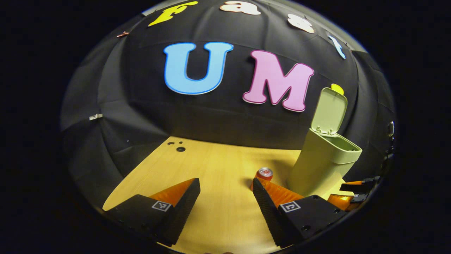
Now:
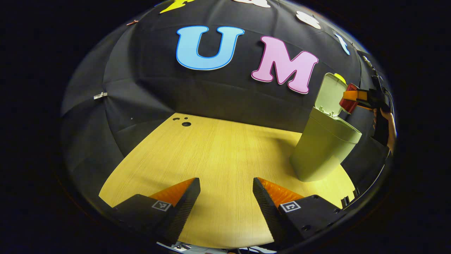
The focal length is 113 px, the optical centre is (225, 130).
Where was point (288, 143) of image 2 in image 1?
[285, 163]
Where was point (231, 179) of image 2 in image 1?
[224, 207]
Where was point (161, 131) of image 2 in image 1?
[156, 156]
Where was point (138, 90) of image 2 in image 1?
[132, 113]
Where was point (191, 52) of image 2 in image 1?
[179, 74]
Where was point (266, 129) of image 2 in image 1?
[262, 151]
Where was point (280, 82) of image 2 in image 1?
[274, 102]
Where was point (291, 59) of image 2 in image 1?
[284, 75]
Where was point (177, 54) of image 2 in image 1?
[166, 77]
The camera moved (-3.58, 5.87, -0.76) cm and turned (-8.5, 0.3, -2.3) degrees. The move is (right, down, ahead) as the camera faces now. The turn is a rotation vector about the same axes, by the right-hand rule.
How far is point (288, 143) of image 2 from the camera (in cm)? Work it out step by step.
Match in image 1: (285, 163)
Lens distortion: too large to triangulate
Depth by eye ~ 59.1 cm
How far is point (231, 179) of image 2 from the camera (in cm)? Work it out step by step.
Match in image 1: (224, 207)
Lens distortion: too large to triangulate
Depth by eye ~ 33.6 cm
